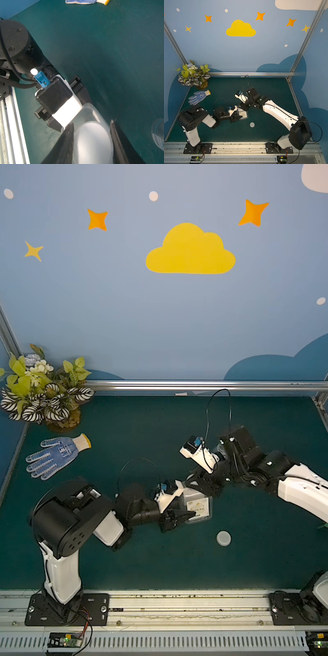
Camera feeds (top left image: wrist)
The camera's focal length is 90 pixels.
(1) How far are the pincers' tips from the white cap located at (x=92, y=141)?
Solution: The gap from the gripper tips to the white cap located at (x=92, y=141) is around 1.9 cm.
